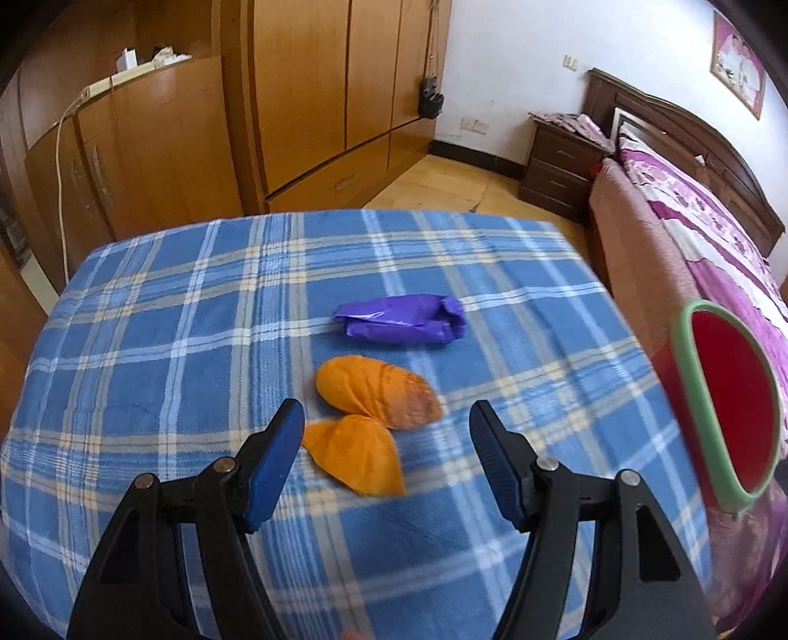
> Could you tell me whether the purple wad would fit into a gap 0.4 inches wide? Write 1 for yes and 0 for no.
0
> Roughly how long would you say the purple wad is, in inches? Round it.
3
> Roughly how far is the purple wad @ (419, 318) from the plaid blanket @ (176, 340) in the actual scene, in inches? Round it.
6
